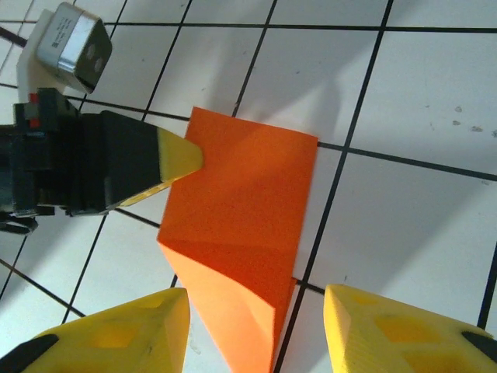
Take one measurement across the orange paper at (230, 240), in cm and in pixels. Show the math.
Physical size ~ 14.8 cm
Edge pixels: (209, 331), (258, 124)
Apparent size = sqrt((258 - 209)**2 + (331 - 124)**2) = 213 px
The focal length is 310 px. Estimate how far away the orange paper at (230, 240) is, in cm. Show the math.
Depth = focal length * physical size / apparent size = 310 * 14.8 / 213 = 21.5 cm
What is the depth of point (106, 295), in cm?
27.2
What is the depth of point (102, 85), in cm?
34.3
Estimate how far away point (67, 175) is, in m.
0.18
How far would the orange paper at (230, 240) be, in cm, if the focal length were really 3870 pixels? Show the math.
Depth = focal length * physical size / apparent size = 3870 * 14.8 / 213 = 268.9 cm
